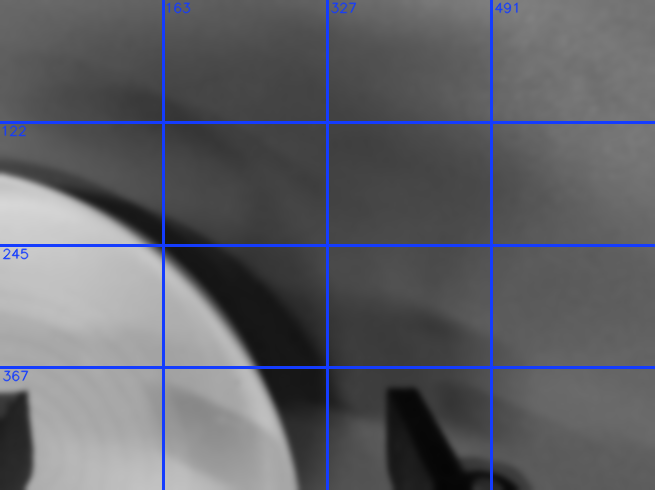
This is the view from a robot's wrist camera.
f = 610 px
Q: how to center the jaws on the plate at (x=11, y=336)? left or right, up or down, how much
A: 6.0 cm left; 1.1 cm up
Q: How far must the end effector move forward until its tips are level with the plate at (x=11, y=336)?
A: approx. 1.9 cm
